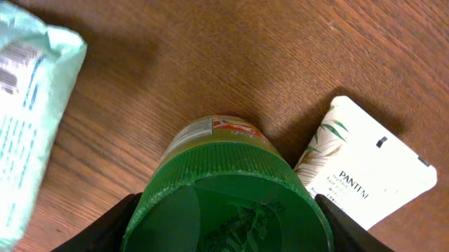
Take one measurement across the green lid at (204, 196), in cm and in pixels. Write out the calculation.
True size: about 5.4 cm
Opposite edges: (142, 196), (310, 196)
Size in the image = 310 - 142 = 168 px
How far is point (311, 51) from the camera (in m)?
0.138
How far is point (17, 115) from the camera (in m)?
0.102
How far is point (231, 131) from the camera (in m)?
0.101
